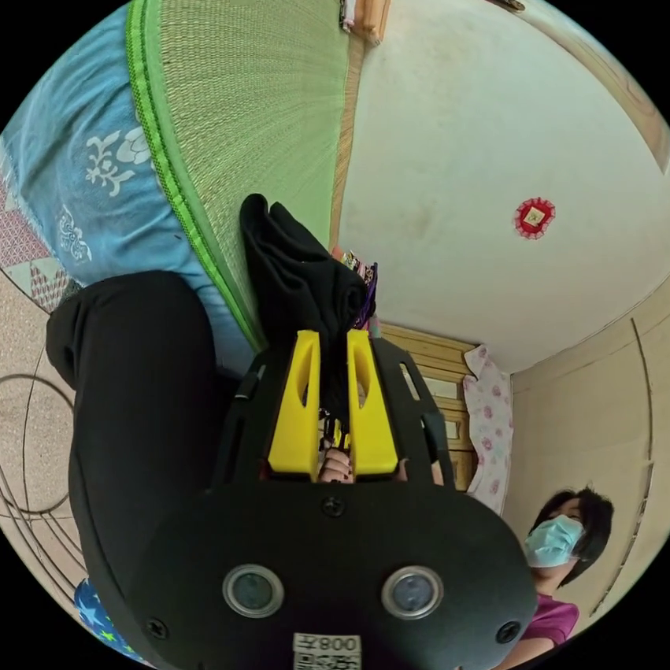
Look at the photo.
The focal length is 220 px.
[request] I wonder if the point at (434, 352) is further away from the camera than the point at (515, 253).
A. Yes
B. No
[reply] A
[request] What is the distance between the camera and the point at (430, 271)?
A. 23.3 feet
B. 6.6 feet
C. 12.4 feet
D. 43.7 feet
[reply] B
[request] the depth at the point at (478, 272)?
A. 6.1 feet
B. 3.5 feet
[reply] A
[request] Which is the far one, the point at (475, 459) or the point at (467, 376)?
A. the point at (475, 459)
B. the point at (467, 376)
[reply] B
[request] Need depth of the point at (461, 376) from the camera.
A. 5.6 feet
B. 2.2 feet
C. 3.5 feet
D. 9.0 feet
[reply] D
